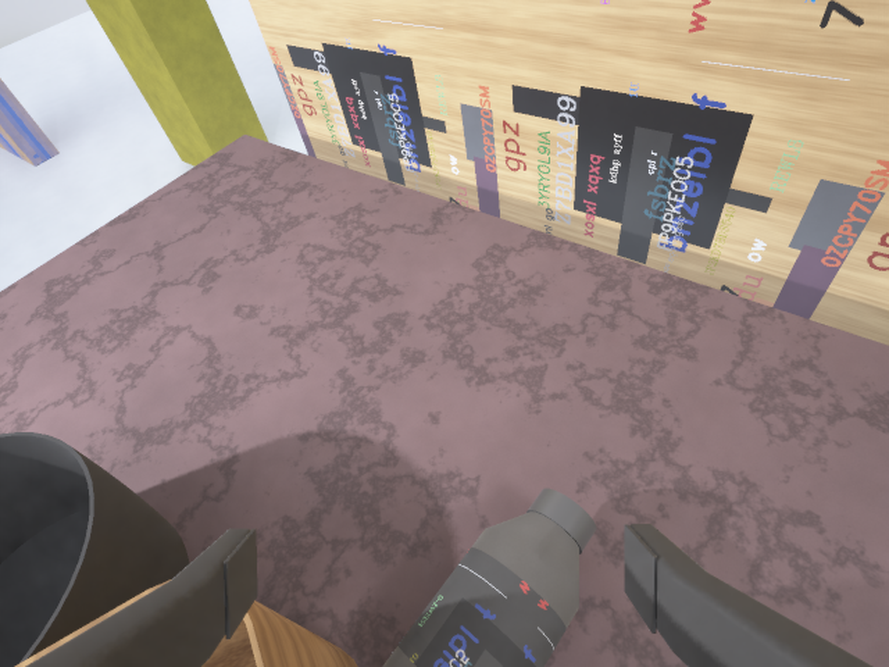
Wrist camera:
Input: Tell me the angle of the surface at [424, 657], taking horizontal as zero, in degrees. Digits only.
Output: 21
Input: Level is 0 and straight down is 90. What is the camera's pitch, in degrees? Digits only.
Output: 49
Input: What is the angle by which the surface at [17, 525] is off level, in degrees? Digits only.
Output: 86
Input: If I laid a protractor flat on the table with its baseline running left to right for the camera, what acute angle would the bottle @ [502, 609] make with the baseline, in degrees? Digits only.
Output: 50
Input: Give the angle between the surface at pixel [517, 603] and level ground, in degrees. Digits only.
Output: 18
